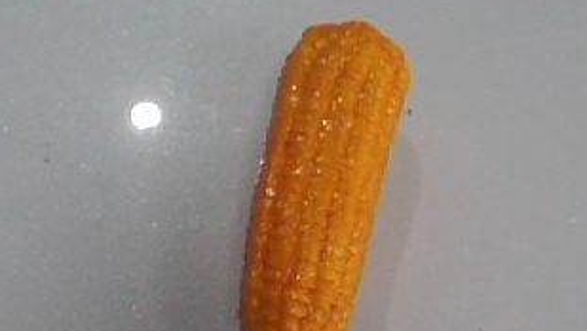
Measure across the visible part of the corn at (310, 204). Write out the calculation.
True size: about 4.0 cm
Opposite edges: (258, 191), (374, 220)
Size in the image = sqrt((374 - 258)^2 + (220 - 191)^2) = 120 px
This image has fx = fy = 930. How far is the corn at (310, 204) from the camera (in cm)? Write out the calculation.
Depth = focal length * true size / size in the image = 930 * 4.0 / 120 = 31.0 cm
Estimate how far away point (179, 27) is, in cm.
38.6
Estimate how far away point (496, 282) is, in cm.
33.5
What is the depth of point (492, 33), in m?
0.385
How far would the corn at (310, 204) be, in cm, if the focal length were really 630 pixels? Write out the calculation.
Depth = focal length * true size / size in the image = 630 * 4.0 / 120 = 21.0 cm
